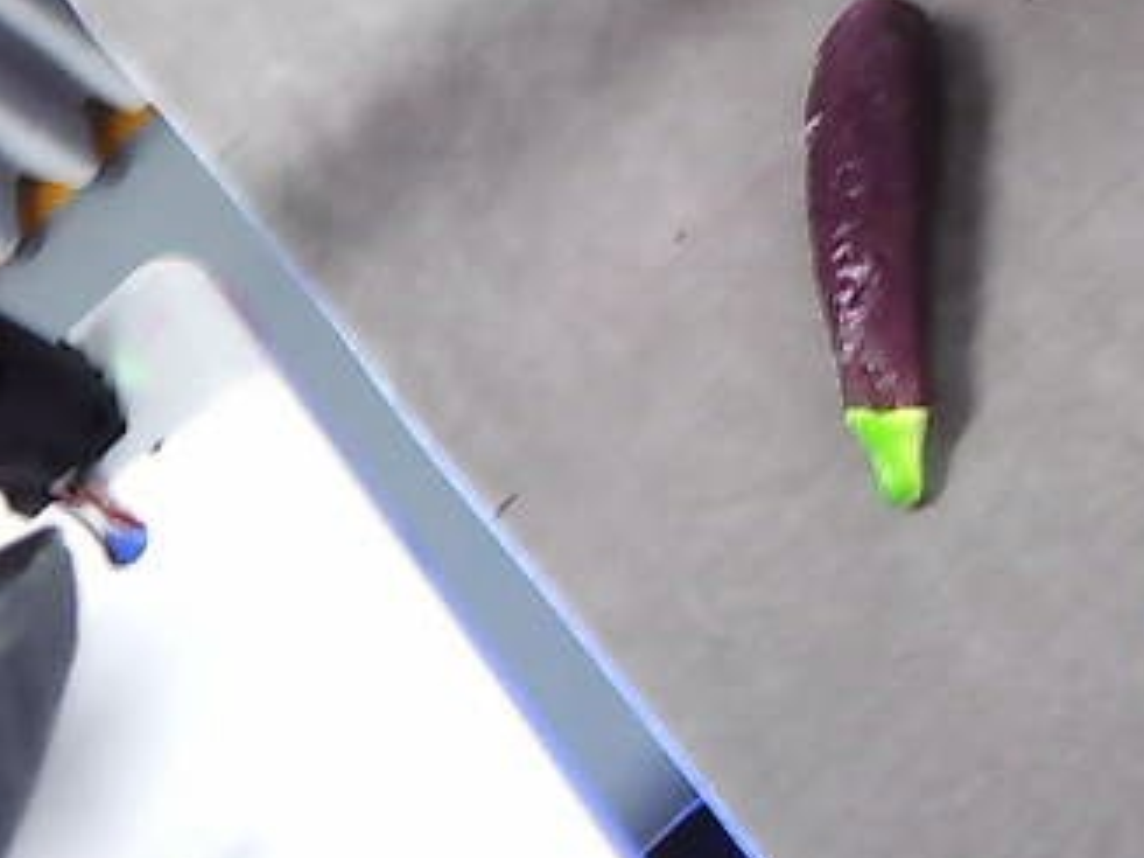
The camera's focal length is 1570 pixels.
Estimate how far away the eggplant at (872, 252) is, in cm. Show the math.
Physical span ≈ 3.5 cm
Opposite edges: (813, 252), (928, 252)
Apparent span = 928 − 813 = 115 px
Depth = focal length × physical span ÷ apparent span = 1570 × 3.5 ÷ 115 = 47.8 cm
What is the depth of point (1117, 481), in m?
0.45
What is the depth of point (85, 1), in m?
0.74
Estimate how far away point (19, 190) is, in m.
1.84
